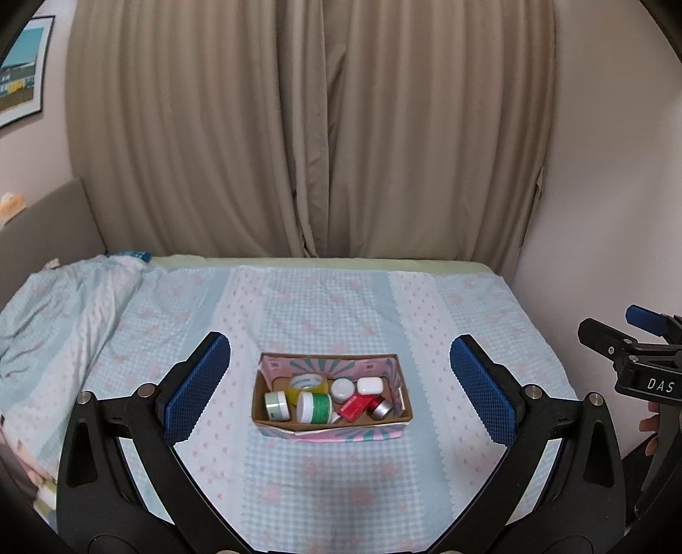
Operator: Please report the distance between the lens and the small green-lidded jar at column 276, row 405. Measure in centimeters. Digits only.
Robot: 47.2
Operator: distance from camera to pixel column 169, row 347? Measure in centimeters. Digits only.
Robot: 61.2
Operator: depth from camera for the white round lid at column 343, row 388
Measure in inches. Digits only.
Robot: 21.3
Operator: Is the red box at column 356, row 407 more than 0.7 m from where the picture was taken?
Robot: no
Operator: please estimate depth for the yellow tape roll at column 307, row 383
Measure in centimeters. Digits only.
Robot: 53.4
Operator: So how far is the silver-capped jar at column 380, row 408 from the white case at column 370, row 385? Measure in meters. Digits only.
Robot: 0.059
